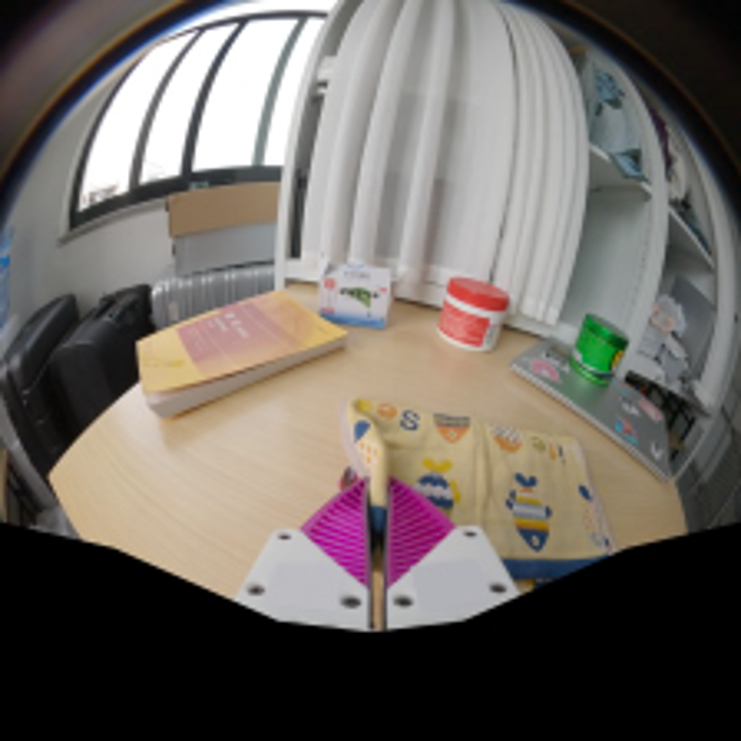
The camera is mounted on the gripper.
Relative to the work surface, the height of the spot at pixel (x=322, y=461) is 0.0in.
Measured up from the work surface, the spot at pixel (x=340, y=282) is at 2.6in.
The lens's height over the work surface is 7.1in.
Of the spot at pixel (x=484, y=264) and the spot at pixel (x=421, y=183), the spot at pixel (x=484, y=264) is lower.
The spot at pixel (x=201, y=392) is 0.7in above the work surface.
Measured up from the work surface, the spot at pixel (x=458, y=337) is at 0.7in.
